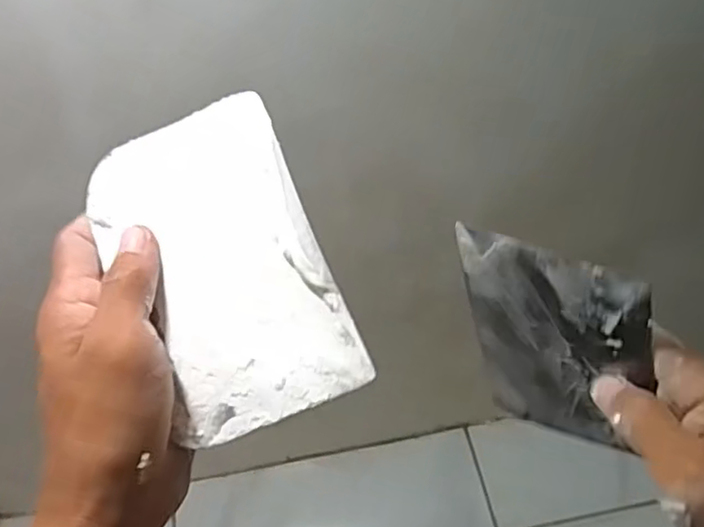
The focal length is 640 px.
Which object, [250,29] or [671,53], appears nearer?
[250,29]

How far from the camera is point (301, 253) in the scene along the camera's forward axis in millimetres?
278

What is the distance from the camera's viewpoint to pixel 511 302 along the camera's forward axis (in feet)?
1.040

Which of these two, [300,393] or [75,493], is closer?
[75,493]

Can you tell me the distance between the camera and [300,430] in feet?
2.762

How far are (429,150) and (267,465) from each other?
49.5 centimetres

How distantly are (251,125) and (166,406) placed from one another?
0.131 m

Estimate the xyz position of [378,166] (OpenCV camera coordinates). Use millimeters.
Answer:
(22, -82, 539)

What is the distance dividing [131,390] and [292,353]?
0.222 ft

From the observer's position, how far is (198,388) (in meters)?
0.275

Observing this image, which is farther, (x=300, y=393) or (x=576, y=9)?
(x=576, y=9)

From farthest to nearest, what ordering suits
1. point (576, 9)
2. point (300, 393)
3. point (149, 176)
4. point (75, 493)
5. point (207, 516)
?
point (207, 516) > point (576, 9) > point (149, 176) > point (300, 393) > point (75, 493)

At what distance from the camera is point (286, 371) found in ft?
0.897

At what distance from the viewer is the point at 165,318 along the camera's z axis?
0.283m

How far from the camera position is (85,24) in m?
0.383

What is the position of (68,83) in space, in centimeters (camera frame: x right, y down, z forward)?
(-18.1, -11.5, 40.4)

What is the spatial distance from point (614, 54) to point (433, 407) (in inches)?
20.13

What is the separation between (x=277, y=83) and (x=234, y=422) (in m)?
0.269

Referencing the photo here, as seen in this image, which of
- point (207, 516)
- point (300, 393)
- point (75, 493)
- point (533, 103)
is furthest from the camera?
point (207, 516)

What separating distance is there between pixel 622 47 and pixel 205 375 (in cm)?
40.5

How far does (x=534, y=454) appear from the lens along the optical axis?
0.860m

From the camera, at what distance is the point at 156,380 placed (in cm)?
25.0

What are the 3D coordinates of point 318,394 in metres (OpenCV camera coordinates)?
(-0.014, 0.056, 0.270)
